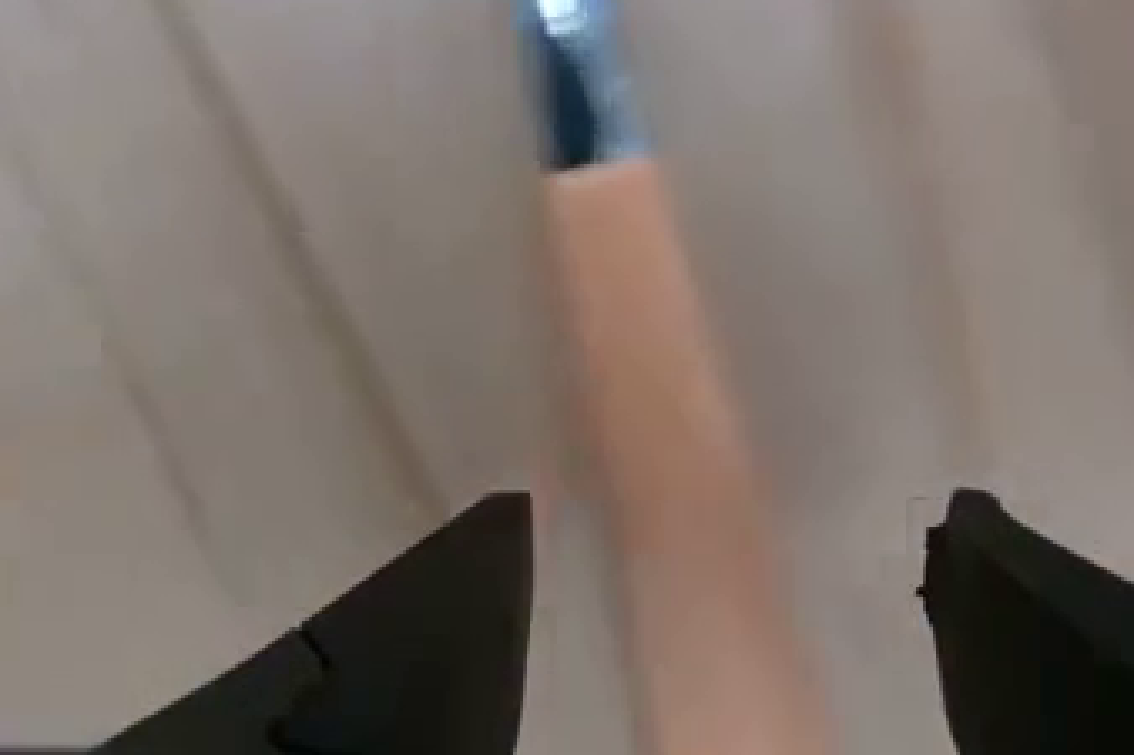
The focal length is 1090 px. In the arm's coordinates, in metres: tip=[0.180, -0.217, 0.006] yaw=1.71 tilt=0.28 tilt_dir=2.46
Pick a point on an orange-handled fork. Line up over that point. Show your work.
Orange-handled fork: pixel (645, 421)
Going straight down, the gripper lands at: (695, 507)
Error right in the picture: about -0.006 m
Error up in the picture: about 0.010 m
Picture right, in the arm's axes = (cos(yaw), sin(yaw)) = (cos(1.71), sin(1.71)) = (-0.139, 0.990)
Picture up, in the arm's axes = (-sin(yaw), cos(yaw)) = (-0.990, -0.139)
Move = error right * picture right + error up * picture up = -0.006 * (-0.139, 0.990) + 0.010 * (-0.990, -0.139) = (-0.009, -0.007) m
New position = tip + move = (0.180, -0.217) + (-0.009, -0.007) = (0.171, -0.224) m
Length of the move = sqrt((-0.009)^2 + (-0.007)^2) = 0.011 m
Lined up before the move (within 0.02 m)? 0.011 < 0.02, so yes
